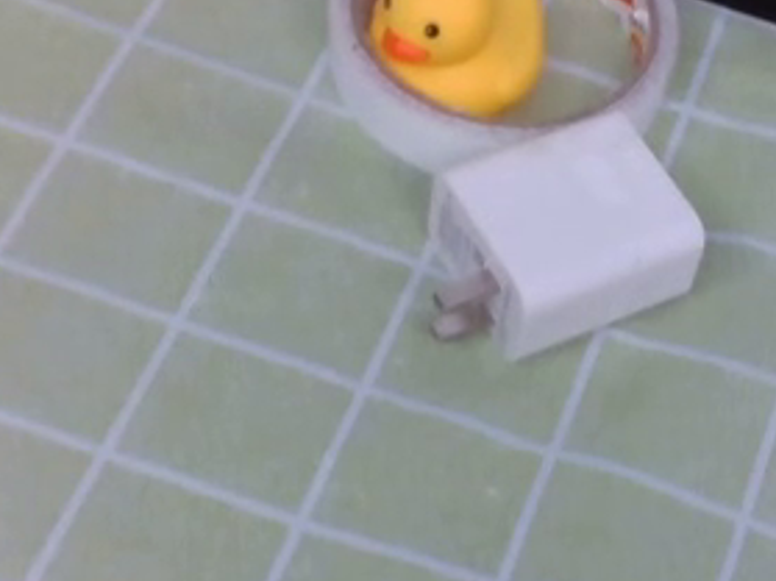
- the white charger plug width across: 6 cm
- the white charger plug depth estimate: 40 cm
